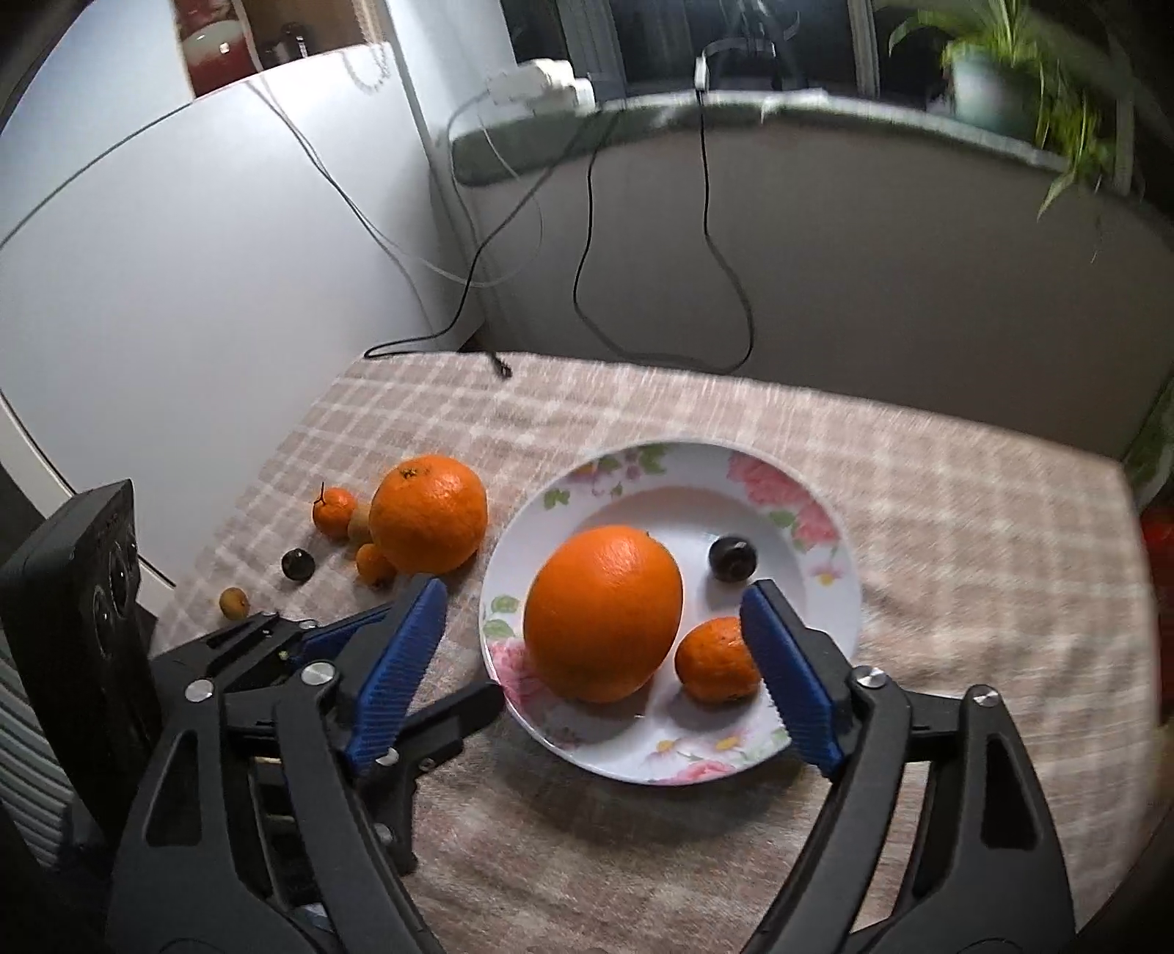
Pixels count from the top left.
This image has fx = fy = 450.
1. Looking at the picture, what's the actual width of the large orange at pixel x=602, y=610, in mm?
62 mm
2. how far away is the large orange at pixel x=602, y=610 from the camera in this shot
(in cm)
16.1 cm
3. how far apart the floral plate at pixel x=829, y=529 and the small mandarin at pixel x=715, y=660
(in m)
0.089 m
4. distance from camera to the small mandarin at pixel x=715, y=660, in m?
0.160 m
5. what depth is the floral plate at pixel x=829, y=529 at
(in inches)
7.8 in
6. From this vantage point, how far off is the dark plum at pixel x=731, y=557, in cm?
20.9 cm
